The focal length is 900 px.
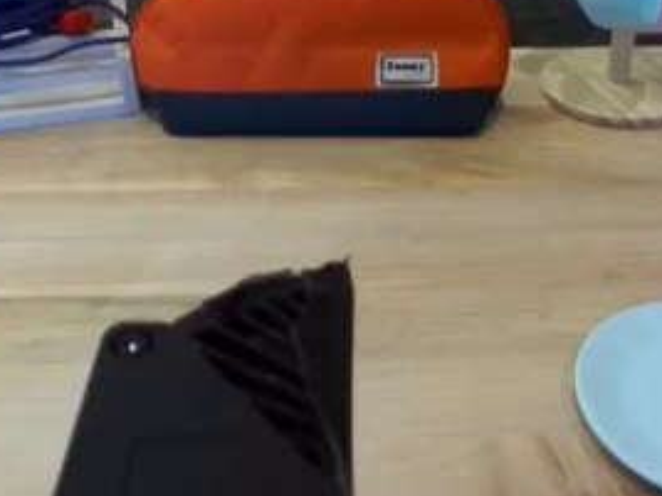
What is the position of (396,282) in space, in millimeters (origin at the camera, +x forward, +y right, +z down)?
(452, 33, 17)

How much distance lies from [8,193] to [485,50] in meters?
0.294

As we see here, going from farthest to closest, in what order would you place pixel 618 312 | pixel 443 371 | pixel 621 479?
1. pixel 618 312
2. pixel 443 371
3. pixel 621 479

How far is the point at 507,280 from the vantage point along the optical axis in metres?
0.452

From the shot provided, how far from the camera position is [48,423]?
1.274 feet

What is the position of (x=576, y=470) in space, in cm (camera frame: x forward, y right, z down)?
(35.9, 9.8, 8.9)

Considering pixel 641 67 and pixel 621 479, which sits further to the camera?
pixel 641 67

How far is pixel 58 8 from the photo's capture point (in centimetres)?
60.9

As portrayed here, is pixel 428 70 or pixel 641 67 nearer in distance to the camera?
pixel 428 70

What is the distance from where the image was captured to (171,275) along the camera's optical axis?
18.23 inches

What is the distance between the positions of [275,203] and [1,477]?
0.689 feet

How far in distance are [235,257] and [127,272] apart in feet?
0.183

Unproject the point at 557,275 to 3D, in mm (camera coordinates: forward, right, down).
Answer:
(454, 115, 14)

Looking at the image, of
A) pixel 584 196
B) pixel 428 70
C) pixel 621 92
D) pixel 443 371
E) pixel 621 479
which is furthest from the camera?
pixel 621 92

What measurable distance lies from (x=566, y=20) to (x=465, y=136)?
2.362 meters

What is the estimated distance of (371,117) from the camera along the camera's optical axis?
555mm

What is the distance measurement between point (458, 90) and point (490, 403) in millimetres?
227

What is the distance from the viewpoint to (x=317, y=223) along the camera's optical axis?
0.494m

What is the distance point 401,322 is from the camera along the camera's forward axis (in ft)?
1.409

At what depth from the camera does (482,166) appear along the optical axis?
1.751 feet

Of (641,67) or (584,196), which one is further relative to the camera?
(641,67)

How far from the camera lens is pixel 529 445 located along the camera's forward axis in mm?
370

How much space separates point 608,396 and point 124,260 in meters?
0.250
